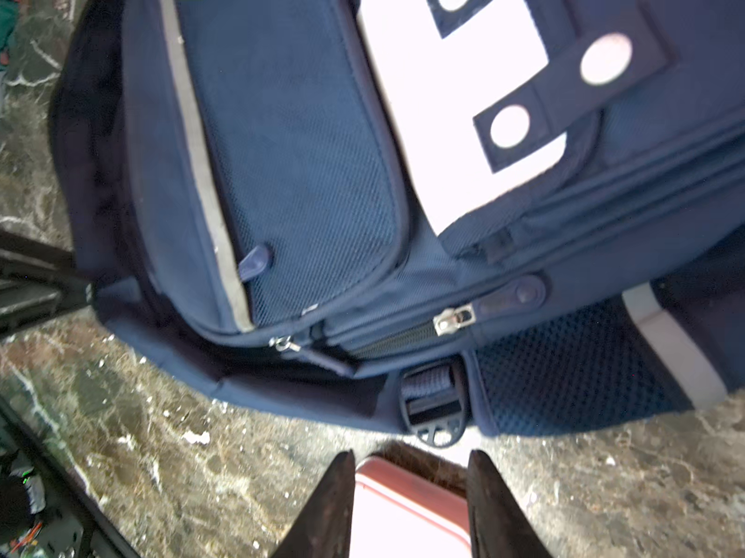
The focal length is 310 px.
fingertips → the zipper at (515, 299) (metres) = 0.071
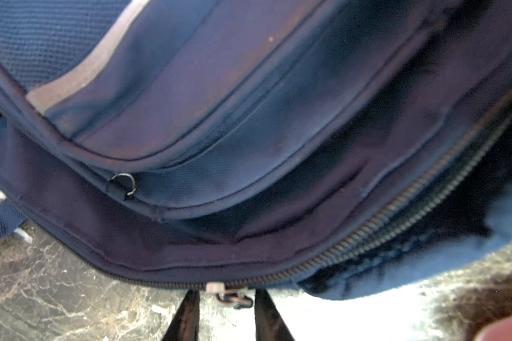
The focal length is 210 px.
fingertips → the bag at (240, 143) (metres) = 0.066
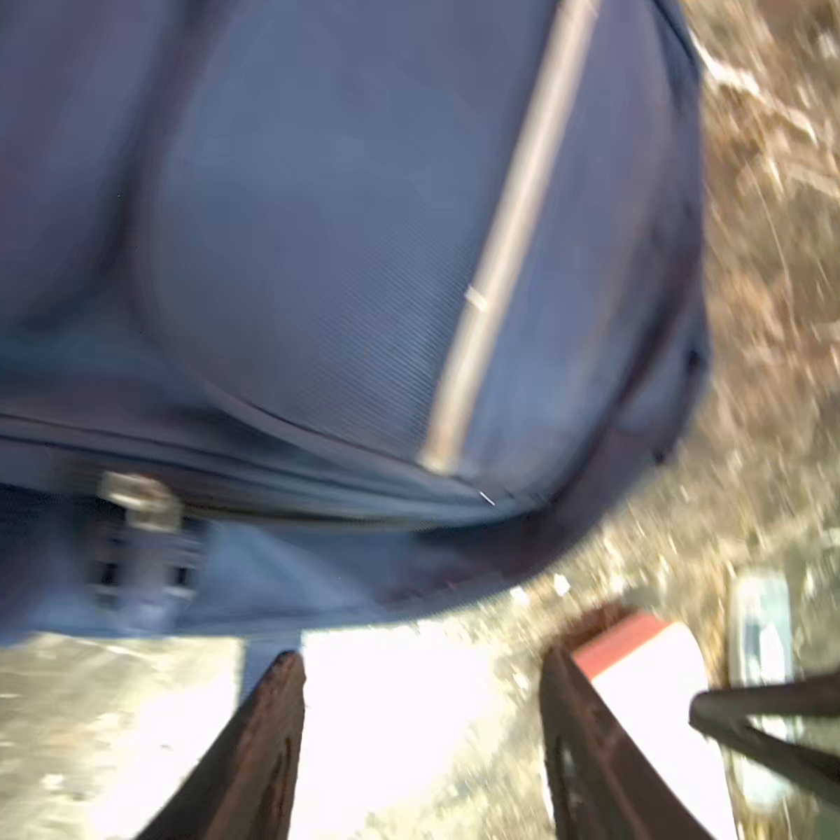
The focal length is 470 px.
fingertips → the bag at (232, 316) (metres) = 0.098
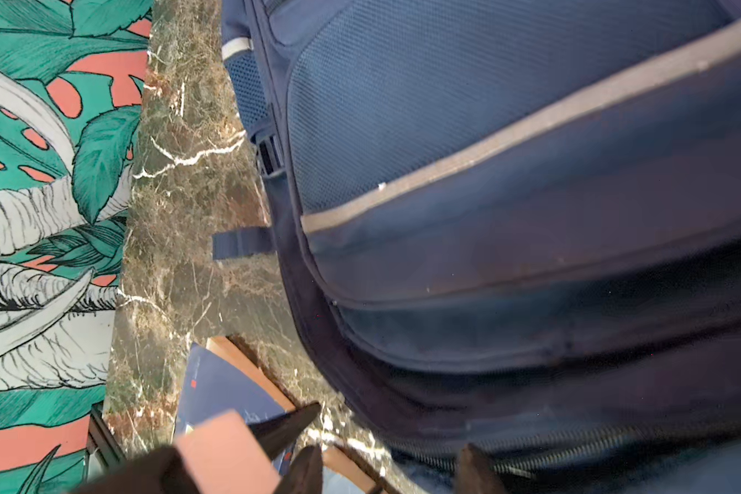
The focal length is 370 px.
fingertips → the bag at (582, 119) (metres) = 0.124
